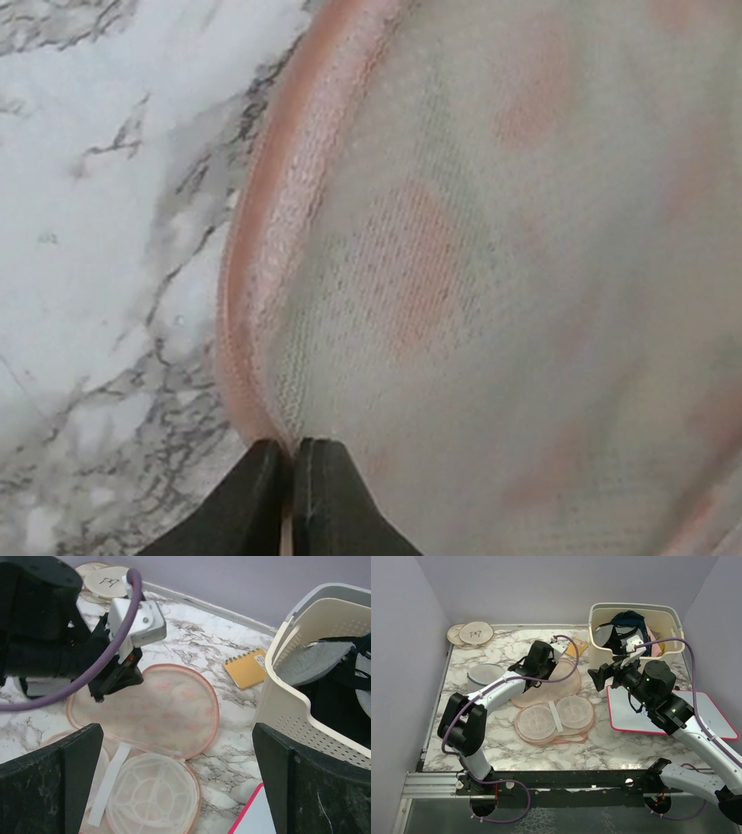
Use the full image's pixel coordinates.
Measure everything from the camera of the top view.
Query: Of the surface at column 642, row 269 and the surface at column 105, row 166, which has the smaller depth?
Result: the surface at column 642, row 269
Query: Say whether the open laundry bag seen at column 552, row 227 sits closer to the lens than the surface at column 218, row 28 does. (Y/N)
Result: Y
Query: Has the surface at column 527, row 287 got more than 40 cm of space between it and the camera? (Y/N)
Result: N
